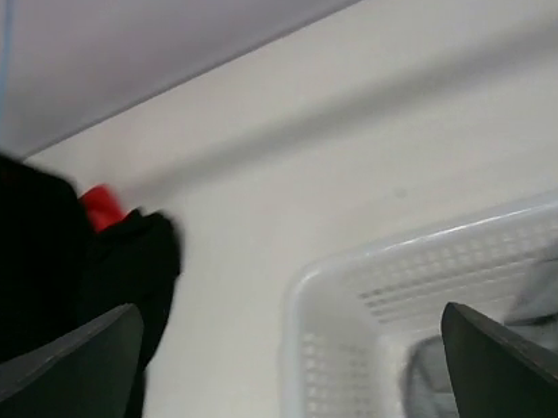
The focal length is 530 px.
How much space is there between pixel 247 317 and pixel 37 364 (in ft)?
1.474

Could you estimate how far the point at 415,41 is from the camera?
60.2 centimetres

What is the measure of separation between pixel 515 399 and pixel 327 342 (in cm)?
31.4

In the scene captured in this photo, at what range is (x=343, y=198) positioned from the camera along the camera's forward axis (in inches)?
21.66

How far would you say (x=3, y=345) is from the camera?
490 millimetres

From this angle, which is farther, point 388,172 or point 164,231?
point 164,231

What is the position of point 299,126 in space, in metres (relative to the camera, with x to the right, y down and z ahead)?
(0.024, -0.096, 0.631)

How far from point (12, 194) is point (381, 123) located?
40.6 cm

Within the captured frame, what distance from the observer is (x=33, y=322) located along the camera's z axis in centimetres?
52.3

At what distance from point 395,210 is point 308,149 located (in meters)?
0.141

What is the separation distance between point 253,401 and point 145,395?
0.455 feet

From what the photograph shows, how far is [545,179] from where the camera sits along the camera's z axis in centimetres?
45.3

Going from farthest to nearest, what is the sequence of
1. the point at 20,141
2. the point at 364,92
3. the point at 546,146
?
the point at 20,141
the point at 364,92
the point at 546,146

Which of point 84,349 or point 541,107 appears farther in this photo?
point 541,107

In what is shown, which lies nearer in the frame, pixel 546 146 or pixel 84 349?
pixel 84 349

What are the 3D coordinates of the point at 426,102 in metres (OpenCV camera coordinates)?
(0.154, -0.110, 0.555)

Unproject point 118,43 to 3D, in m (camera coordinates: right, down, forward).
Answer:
(-0.224, -0.229, 0.764)

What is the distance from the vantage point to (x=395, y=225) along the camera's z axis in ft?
1.654

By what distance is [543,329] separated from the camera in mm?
343

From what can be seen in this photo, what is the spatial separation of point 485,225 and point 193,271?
353mm

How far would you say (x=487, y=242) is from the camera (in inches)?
14.34

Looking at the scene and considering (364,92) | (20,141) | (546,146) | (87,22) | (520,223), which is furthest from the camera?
(20,141)

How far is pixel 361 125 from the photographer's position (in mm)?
584
